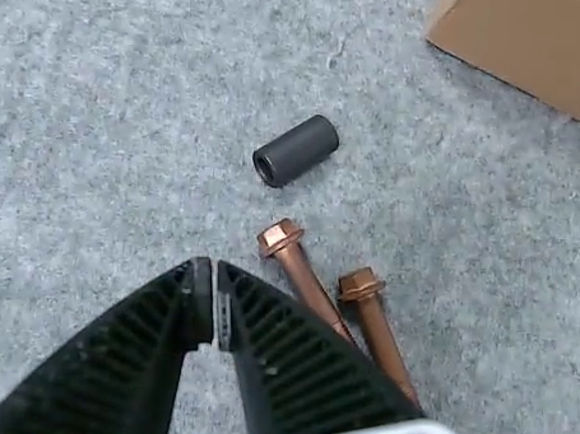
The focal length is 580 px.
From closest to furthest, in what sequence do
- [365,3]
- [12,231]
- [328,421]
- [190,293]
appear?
[328,421]
[190,293]
[12,231]
[365,3]

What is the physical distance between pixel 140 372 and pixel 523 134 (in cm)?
23.4

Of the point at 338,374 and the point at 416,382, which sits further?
the point at 416,382

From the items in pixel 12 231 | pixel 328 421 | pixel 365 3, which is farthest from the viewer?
pixel 365 3

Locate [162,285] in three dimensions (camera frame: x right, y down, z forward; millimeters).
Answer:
(-27, 14, 120)

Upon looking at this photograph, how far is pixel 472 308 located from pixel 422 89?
0.100 metres

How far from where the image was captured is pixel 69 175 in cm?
22.5

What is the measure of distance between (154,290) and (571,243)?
214mm

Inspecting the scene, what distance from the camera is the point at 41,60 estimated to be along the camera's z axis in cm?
23.7

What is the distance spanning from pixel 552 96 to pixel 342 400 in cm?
23.7

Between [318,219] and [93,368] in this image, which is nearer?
[93,368]

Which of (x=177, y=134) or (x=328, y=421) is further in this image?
(x=177, y=134)

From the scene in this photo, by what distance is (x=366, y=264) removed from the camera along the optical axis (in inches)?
9.71

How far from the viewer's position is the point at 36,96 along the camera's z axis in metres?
0.232

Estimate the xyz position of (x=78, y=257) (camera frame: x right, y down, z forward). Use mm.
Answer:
(-81, 16, 218)

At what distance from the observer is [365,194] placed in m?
0.255

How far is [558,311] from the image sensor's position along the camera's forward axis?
260 mm

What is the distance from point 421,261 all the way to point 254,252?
7.2 cm

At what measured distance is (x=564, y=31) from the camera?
24.7cm

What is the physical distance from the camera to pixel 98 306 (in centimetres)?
21.5

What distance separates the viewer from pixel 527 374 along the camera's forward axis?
0.819 ft

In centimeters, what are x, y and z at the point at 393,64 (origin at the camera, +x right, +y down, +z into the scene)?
(4.8, -7.1, 27.2)

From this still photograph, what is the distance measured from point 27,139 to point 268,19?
4.73 inches
